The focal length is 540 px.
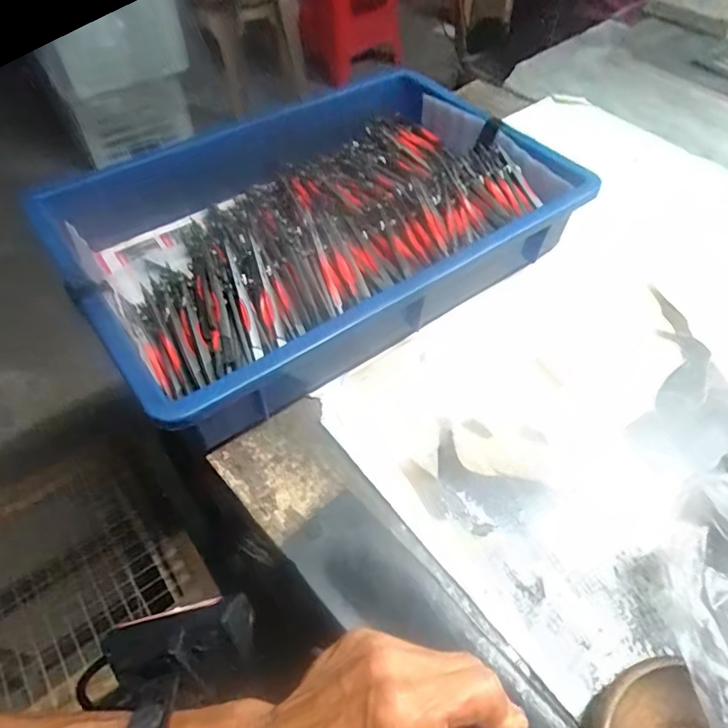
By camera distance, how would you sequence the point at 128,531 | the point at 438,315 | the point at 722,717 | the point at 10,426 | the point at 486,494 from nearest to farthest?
the point at 722,717, the point at 486,494, the point at 438,315, the point at 128,531, the point at 10,426

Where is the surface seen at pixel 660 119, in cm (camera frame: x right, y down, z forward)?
(37.8, -31.2, 68.3)

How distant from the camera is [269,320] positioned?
38.8 centimetres

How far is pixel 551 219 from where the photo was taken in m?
0.463

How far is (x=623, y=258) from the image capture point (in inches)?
20.17

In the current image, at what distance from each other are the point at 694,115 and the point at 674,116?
1.03 inches

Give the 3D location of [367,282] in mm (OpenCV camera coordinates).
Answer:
(2, -64, 417)

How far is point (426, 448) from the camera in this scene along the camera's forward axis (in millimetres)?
393

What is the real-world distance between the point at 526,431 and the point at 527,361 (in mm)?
66

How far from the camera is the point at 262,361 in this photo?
346 mm

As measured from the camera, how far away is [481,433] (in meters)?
0.408

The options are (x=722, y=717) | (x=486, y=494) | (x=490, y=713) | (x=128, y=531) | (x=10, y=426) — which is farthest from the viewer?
(x=10, y=426)

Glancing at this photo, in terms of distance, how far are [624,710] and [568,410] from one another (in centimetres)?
20.4

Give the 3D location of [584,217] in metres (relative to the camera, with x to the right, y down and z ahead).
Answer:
(0.221, -0.147, 0.536)

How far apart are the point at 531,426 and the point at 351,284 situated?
17.6cm

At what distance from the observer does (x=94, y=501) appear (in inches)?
21.36

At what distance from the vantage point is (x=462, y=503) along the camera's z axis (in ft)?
1.221

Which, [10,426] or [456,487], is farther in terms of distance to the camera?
[10,426]

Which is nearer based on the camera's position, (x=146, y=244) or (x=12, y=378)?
(x=146, y=244)

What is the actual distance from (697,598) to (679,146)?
22.08 inches

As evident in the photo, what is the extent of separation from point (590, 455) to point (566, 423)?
2.9cm

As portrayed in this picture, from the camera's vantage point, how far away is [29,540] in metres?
0.525

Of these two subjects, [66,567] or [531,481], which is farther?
[66,567]
